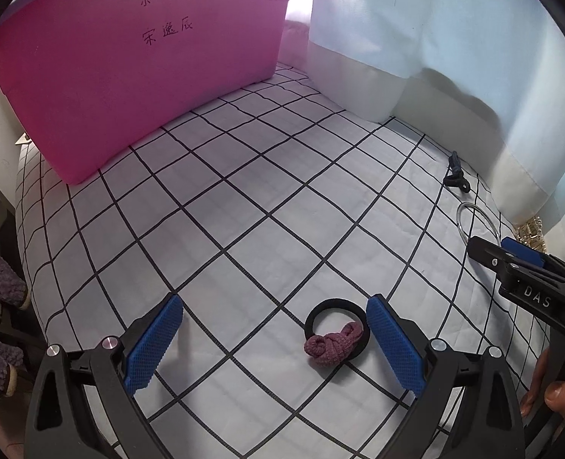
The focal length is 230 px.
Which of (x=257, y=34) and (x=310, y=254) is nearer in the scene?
(x=310, y=254)

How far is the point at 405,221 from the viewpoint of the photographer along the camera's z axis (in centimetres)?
16.1

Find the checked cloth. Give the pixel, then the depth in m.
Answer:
(237,211), 0.151 m

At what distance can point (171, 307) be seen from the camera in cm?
9.6

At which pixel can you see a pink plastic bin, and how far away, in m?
[139,72], 0.128 m

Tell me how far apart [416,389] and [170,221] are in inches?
6.30

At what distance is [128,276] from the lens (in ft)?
0.388

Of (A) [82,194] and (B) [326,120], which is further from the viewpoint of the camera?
(B) [326,120]

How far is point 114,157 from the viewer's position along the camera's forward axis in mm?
170

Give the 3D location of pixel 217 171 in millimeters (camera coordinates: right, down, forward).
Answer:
(-49, -44, 169)

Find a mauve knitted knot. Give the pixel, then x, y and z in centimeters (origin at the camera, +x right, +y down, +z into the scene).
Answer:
(336,336), at (2.7, 5.2, 10.3)

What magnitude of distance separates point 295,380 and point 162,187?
0.156m

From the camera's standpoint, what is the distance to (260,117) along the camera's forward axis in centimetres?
21.5

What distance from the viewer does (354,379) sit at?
102 millimetres

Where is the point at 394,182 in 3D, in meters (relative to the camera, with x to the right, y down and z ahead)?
(0.097, -0.041, 0.183)

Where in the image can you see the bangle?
(477, 223)

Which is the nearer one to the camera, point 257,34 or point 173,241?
point 173,241

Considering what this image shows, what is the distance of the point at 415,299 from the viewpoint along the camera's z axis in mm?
129

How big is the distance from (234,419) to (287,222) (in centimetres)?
12.1

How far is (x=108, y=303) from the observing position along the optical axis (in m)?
0.107

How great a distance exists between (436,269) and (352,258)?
7.1 centimetres
